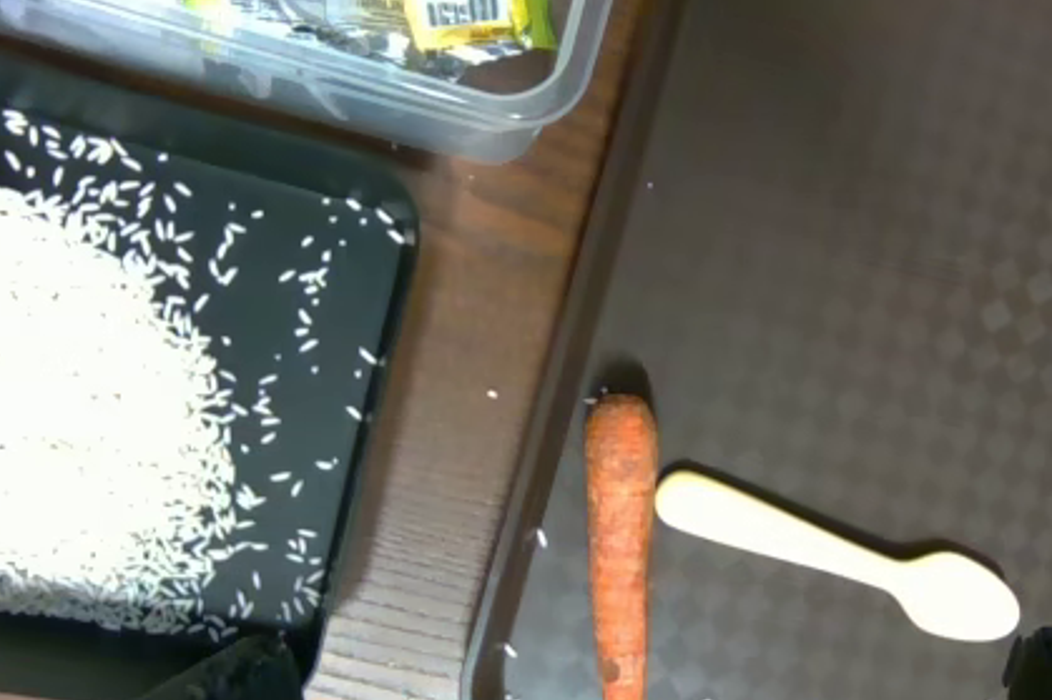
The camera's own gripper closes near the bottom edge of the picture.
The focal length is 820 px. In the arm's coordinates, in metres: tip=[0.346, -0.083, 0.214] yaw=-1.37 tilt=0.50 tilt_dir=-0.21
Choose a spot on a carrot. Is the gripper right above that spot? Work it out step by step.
Carrot: pixel (623, 440)
Spot straight below the gripper: (523, 473)
Offset right in the image ≈ 0.034 m
Offset up in the image ≈ 0.015 m
Image right, in the arm's axes = (cos(yaw), sin(yaw)) = (cos(-1.37), sin(-1.37)) = (0.199, -0.980)
Image up, in the arm's axes = (-sin(yaw), cos(yaw)) = (0.980, 0.199)
Move = offset right × image right + offset up × image up = 0.034 × (0.199, -0.980) + 0.015 × (0.980, 0.199) = (0.021, -0.030) m
Target = tip + move = (0.346, -0.083) + (0.021, -0.030) = (0.367, -0.113) m
Length of the move = √(0.021² + (-0.030)²) = 0.037 m
Lined up (within 0.02 m)? 0.037 ≥ 0.02, so no
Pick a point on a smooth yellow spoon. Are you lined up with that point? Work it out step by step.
Smooth yellow spoon: pixel (957, 600)
Spot straight below the gripper: (523, 473)
Offset right in the image ≈ 0.181 m
Offset up in the image ≈ -0.055 m
Image right, in the arm's axes = (cos(yaw), sin(yaw)) = (cos(-1.37), sin(-1.37)) = (0.199, -0.980)
Image up, in the arm's axes = (-sin(yaw), cos(yaw)) = (0.980, 0.199)
Move = offset right × image right + offset up × image up = 0.181 × (0.199, -0.980) + (-0.055) × (0.980, 0.199) = (-0.018, -0.188) m
Target = tip + move = (0.346, -0.083) + (-0.018, -0.188) = (0.328, -0.271) m
Length of the move = √((-0.018)² + (-0.188)²) = 0.189 m
Lined up (within 0.02 m)? 0.189 ≥ 0.02, so no
